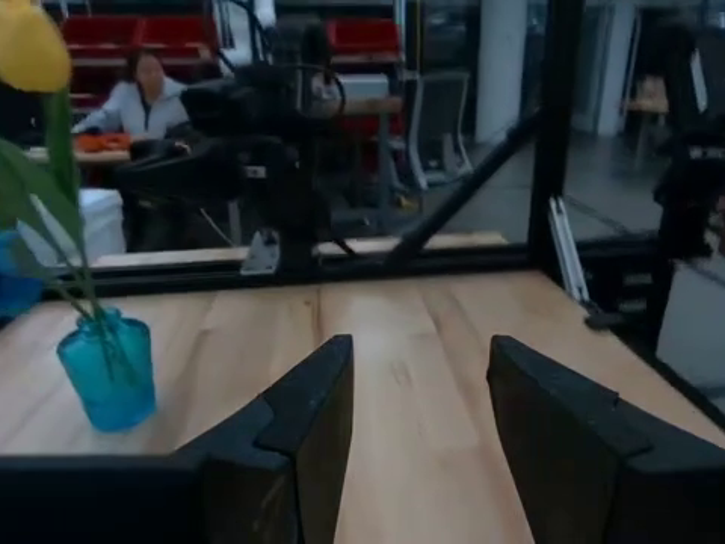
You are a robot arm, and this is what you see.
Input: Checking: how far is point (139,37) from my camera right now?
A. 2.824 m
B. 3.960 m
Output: B.
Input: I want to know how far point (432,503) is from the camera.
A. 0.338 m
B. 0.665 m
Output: A.
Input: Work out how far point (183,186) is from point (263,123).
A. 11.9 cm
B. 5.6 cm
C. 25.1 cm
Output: A.
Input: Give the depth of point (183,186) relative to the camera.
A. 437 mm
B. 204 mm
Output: A.
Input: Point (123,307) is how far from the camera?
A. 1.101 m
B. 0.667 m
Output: B.
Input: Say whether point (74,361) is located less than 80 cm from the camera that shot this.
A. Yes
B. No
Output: A.
